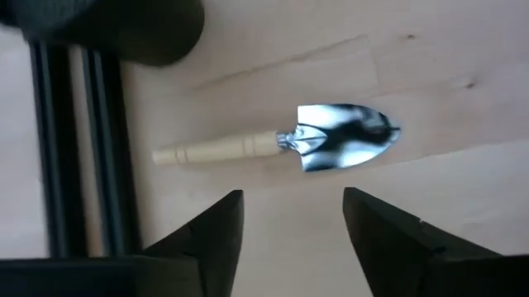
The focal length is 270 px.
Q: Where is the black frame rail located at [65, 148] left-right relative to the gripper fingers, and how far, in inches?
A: left by 6.8 inches
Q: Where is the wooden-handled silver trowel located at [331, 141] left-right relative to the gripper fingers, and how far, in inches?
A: right by 1.3 inches
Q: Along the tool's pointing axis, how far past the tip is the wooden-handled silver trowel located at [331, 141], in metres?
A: 0.077 metres
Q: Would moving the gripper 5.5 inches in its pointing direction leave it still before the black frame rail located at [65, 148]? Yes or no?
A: no
